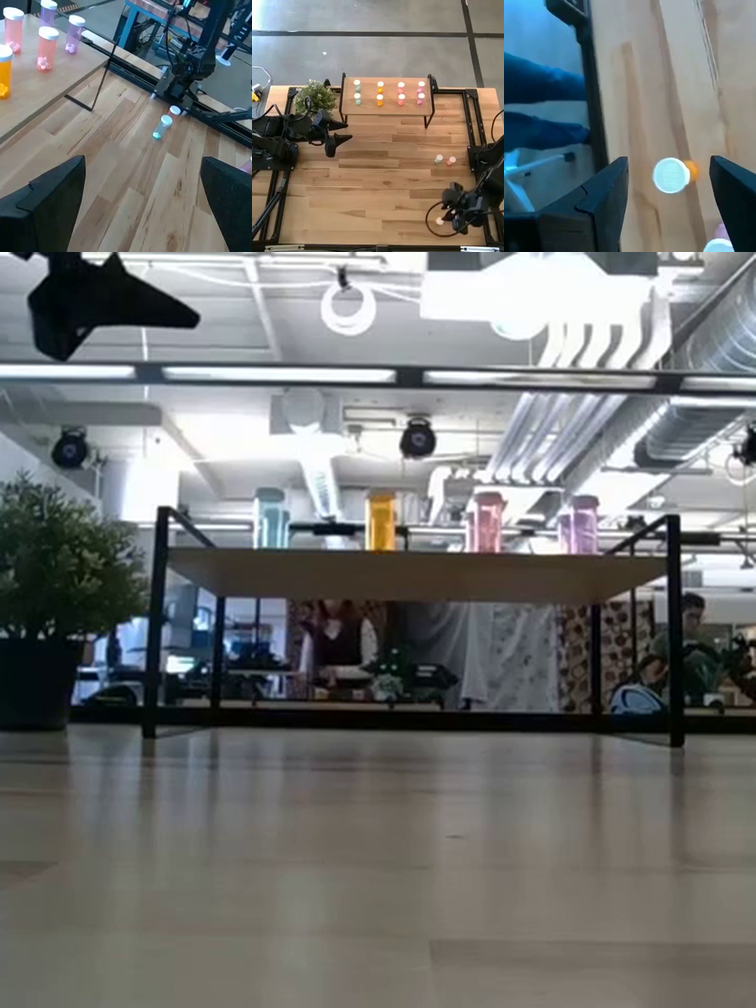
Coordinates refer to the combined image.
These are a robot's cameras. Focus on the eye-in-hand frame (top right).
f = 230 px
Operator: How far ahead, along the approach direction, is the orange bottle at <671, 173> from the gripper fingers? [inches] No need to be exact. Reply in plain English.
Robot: Roughly 2 inches.
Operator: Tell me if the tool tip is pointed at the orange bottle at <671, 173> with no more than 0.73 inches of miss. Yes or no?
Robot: No
